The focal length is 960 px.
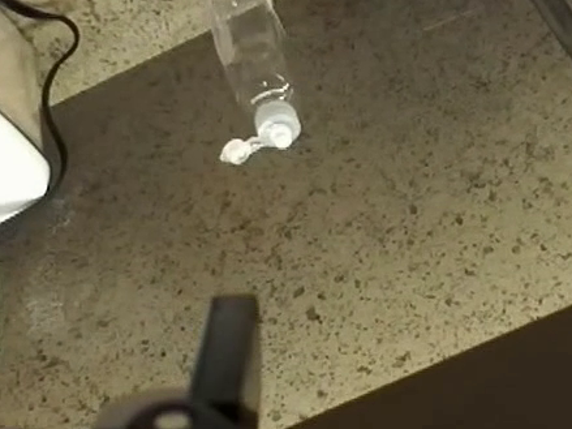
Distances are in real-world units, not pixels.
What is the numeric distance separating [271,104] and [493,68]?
18.4 cm

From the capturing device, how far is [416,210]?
2.264 ft

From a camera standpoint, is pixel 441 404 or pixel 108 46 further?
pixel 108 46

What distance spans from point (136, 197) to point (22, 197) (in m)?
0.093

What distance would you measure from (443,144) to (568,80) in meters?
0.104

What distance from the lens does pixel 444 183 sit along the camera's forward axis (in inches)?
27.34

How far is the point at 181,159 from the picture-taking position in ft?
2.652

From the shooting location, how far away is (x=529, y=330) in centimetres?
28.8

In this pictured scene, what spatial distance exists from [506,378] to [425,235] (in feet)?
1.304

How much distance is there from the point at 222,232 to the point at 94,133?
0.191 m

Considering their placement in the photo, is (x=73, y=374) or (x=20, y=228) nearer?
(x=73, y=374)

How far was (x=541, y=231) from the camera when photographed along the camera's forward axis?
0.642 metres

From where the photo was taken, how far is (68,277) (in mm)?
782

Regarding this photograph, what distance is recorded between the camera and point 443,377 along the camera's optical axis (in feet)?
0.954

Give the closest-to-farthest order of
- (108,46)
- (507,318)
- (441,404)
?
(441,404) → (507,318) → (108,46)

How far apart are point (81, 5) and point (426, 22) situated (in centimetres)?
29.9

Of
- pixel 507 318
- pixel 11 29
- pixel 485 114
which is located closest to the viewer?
pixel 507 318

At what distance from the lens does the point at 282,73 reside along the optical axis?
2.324 ft

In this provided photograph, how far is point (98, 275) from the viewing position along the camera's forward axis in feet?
2.533

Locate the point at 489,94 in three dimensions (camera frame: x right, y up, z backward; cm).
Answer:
(15.6, 9.2, -72.4)

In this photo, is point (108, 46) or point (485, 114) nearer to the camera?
point (485, 114)

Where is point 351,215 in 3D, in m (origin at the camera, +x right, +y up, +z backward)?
(0.049, -0.001, -0.711)

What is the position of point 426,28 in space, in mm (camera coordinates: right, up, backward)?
(117, 154, -791)
